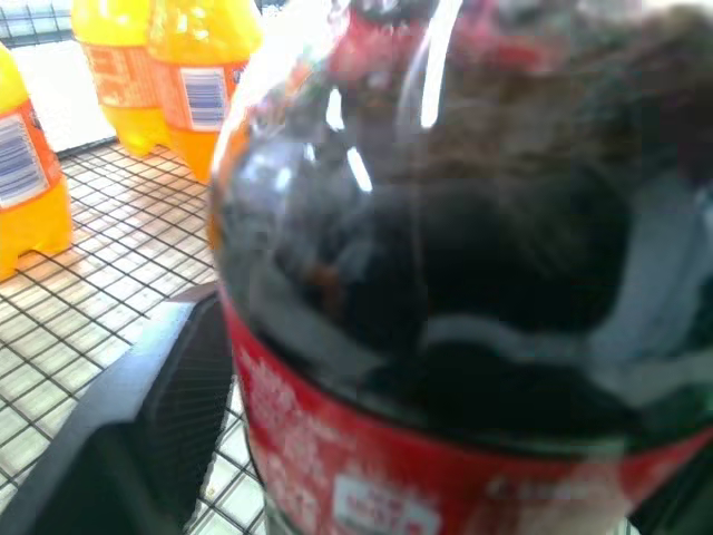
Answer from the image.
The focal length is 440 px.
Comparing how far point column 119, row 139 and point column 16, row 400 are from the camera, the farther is point column 119, row 139.
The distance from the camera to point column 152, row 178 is 29.5 cm.
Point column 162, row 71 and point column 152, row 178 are 7.9 cm apart.
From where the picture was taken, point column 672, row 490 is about 6.3 cm away.
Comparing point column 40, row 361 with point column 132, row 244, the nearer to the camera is point column 40, row 361.
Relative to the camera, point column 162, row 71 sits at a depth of 24.0 cm.
